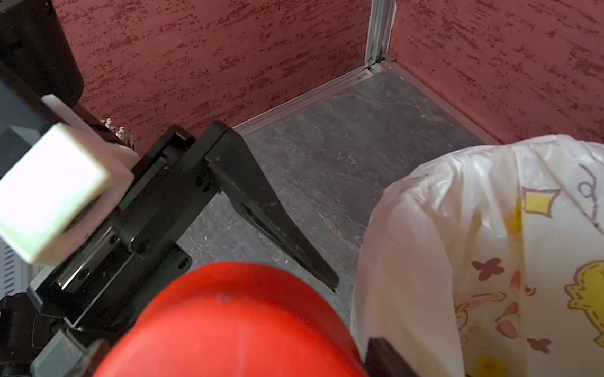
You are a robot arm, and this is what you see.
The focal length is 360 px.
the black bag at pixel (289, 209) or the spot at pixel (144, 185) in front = Not in the image
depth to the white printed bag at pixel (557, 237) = 28.2cm
